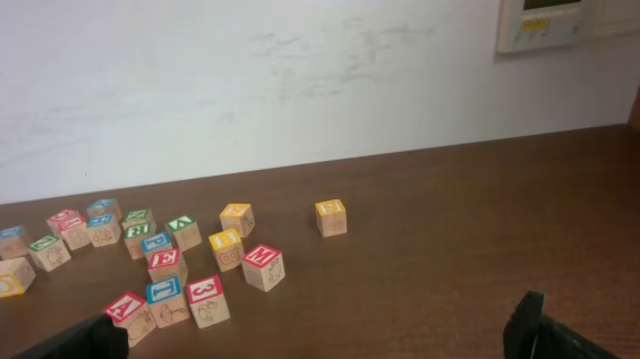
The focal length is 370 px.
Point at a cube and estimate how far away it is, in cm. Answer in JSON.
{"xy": [168, 304], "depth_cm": 32.8}
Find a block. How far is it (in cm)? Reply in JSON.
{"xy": [205, 296], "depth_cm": 32.6}
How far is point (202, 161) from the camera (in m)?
0.62
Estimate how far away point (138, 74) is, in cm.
54.8
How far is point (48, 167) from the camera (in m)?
0.61
